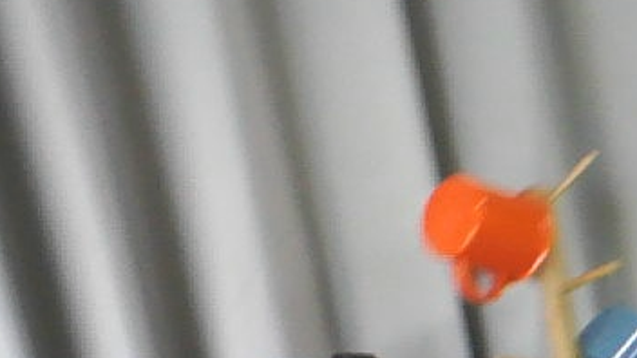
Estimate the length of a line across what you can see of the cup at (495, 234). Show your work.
Physical span ≈ 8.6 cm
Opposite edges: (453, 175), (526, 277)
Apparent span = √((526 - 453)² + (277 - 175)²) = 125 px
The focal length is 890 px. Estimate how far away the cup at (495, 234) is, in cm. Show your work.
Distance = focal length · physical span / apparent span = 890 · 8.6 / 125 = 61.2 cm
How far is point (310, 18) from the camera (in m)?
0.73
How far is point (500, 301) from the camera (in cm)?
82.8
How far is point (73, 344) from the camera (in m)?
0.69
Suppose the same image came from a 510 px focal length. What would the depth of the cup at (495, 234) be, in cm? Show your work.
Distance = focal length · physical span / apparent span = 510 · 8.6 / 125 = 35.1 cm
